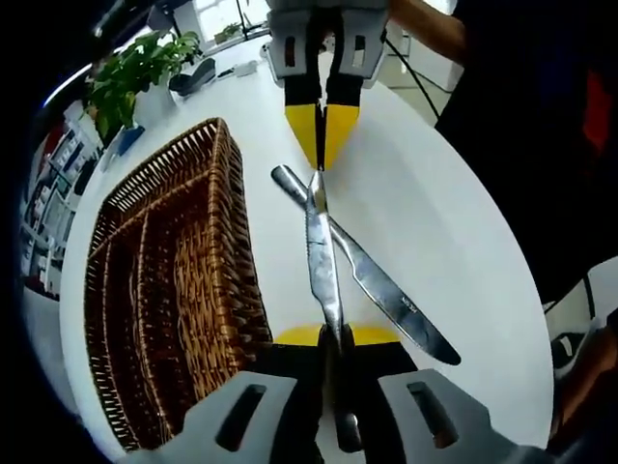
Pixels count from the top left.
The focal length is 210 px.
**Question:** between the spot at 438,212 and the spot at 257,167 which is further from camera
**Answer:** the spot at 257,167

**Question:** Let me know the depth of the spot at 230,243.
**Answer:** approx. 12.4 cm

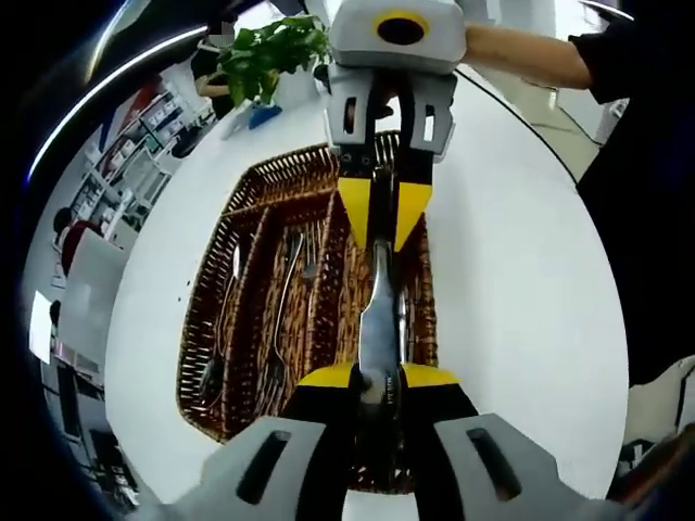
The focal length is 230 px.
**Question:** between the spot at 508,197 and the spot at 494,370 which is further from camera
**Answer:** the spot at 508,197

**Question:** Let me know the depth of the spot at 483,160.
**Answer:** approx. 26.4 cm

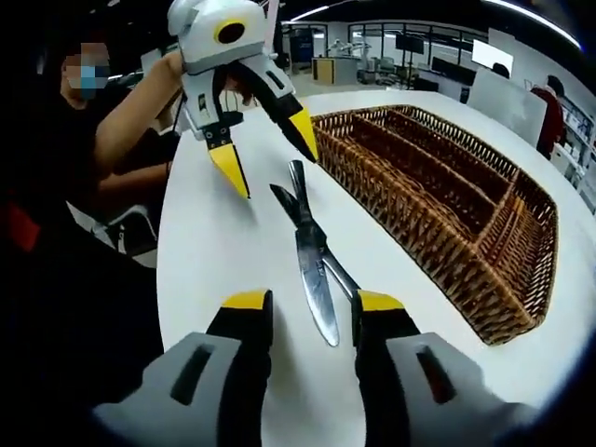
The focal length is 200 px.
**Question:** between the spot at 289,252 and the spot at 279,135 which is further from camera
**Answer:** the spot at 279,135

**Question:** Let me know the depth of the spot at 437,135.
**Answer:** approx. 23.6 cm

